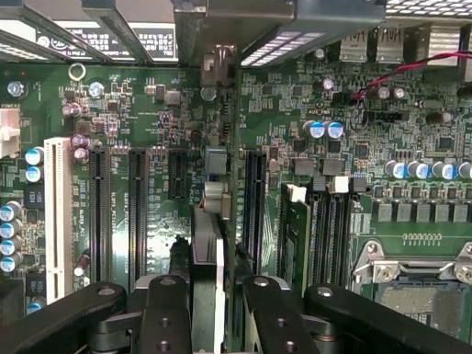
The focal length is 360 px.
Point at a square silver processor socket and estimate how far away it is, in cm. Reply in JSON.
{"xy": [421, 283], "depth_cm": 19.8}
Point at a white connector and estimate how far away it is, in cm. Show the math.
Pixel: (55, 218)
Edge pixels: (45, 220), (72, 220)
Size in the image = 72 − 45 = 27 px
Actual size ≈ 1.3 cm
Distance from the camera = focal length × actual size / size in the image = 360 × 1.3 / 27 = 17.3 cm
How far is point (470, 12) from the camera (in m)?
0.147
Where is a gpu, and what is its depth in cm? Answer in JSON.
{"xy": [207, 270], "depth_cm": 12.2}
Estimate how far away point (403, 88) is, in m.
0.190
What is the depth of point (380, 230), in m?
0.197
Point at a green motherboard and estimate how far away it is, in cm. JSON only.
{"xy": [128, 112], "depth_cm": 19.0}
